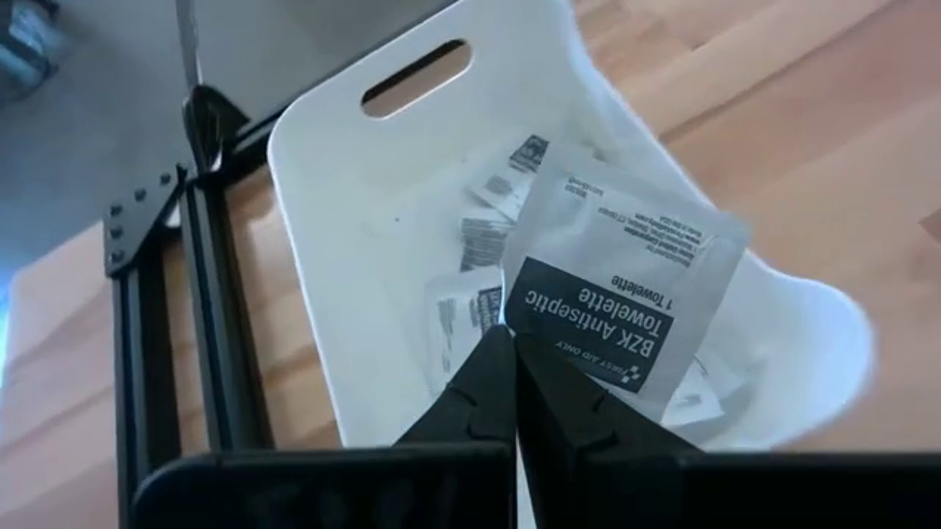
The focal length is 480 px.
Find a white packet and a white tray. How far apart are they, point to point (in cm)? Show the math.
White packet: at (622, 254), depth: about 10.5 cm
White tray: at (371, 174), depth: about 23.2 cm
Offset across the image: about 9.3 cm
Depth offset = 23.2 - 10.5 = 12.7 cm
Total distance = sqrt(offset across the image^2 + depth offset^2) = sqrt(9.3^2 + 12.7^2) = 15.7 cm
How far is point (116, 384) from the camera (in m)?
0.241
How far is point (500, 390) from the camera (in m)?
0.076
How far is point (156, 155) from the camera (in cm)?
165.8
